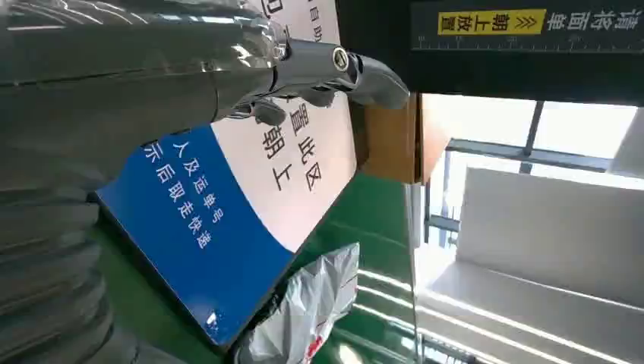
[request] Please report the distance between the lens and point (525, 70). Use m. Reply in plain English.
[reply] Estimated at 0.31 m.
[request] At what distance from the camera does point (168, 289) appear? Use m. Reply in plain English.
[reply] 0.25 m.
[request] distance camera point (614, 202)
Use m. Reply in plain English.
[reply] Approximately 1.90 m.
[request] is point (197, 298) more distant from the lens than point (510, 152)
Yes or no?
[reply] No
